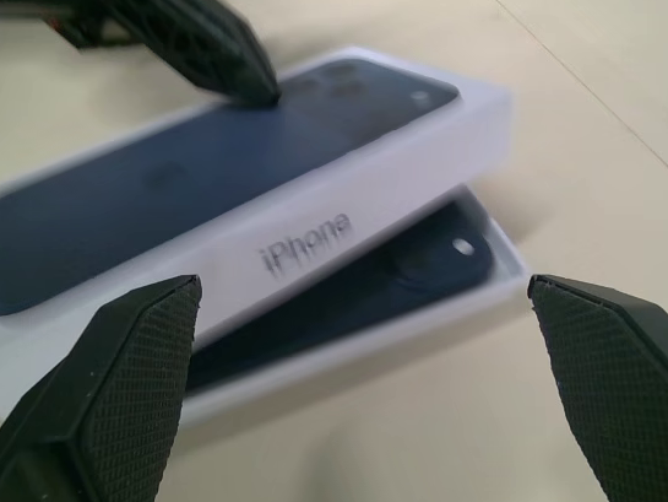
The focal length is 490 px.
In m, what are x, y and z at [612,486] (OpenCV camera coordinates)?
(0.043, 0.036, 0.074)

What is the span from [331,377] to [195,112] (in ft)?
0.352

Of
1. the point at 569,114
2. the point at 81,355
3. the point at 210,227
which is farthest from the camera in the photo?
the point at 569,114

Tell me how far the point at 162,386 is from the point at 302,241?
67 millimetres

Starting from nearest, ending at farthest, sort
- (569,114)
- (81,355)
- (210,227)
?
(81,355) → (210,227) → (569,114)

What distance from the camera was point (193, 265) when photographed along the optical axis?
12.2 cm

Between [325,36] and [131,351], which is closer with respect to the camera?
[131,351]

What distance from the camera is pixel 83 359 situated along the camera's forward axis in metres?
0.064

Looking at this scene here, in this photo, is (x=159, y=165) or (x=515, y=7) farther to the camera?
(x=515, y=7)

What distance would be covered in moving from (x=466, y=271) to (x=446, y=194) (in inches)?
1.14

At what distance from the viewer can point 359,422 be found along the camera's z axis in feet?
0.480

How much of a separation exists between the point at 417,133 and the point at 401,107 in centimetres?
1.7

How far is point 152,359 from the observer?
0.074 meters

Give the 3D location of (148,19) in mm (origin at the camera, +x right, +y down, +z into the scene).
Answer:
(-66, -82, 170)

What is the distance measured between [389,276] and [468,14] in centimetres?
20.5

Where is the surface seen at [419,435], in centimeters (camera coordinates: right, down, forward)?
(2.6, 5.5, 14.4)

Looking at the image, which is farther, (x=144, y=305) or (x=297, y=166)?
(x=297, y=166)

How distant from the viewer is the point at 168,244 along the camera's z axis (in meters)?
0.123

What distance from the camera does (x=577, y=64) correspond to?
27.1 centimetres

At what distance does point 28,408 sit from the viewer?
57mm

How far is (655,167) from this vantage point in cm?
22.6

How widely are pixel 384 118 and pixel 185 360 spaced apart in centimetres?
10.4

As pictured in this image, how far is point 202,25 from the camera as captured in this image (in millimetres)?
165
